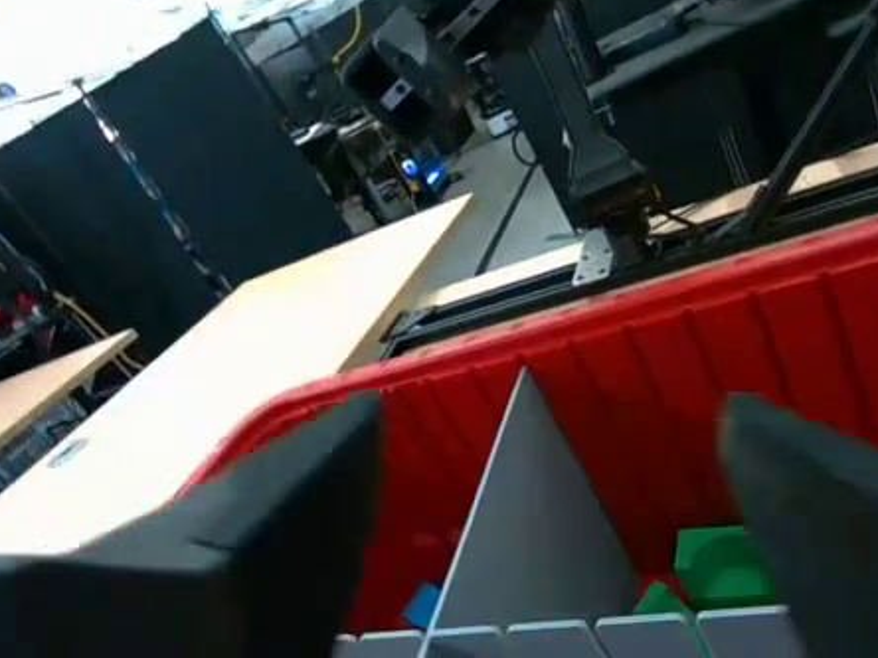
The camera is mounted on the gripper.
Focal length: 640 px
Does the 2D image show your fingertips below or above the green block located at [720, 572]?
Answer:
above
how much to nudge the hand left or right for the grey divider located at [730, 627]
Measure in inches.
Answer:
2.3 in to the right
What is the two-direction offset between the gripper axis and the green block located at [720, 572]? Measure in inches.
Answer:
4.6 in to the right, then 8.3 in down
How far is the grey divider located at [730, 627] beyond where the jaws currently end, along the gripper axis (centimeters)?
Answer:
4.6 cm
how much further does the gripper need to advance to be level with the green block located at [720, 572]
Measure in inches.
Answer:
7.7 in
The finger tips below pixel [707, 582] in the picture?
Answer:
no
